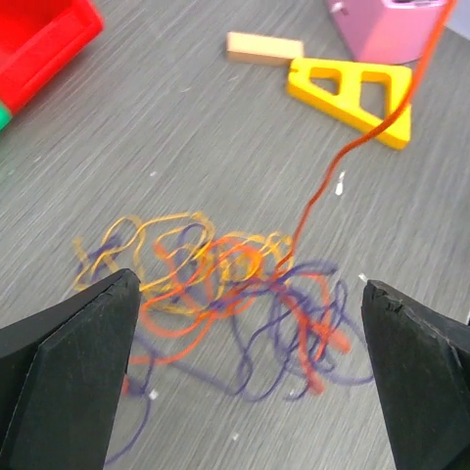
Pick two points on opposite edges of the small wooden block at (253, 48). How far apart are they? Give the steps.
Physical size ≈ 7.5 cm
Opposite edges: (228, 45), (302, 55)
Apparent size = √((302 − 228)² + (55 − 45)²) = 75 px
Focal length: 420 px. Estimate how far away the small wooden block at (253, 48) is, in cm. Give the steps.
Distance = focal length × physical size / apparent size = 420 × 7.5 / 75 = 42.0 cm
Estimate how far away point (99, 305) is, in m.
0.111
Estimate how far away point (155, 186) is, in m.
0.349
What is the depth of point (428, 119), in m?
0.439
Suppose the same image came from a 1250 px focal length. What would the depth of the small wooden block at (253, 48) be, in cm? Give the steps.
Distance = focal length × physical size / apparent size = 1250 × 7.5 / 75 = 125.0 cm
